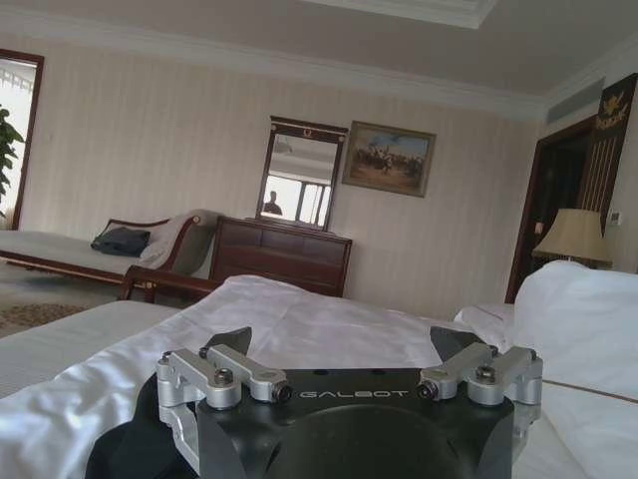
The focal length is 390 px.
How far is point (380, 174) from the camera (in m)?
3.72
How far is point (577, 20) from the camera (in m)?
2.46
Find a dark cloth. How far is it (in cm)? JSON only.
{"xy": [121, 241], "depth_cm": 325.0}
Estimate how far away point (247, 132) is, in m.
3.75
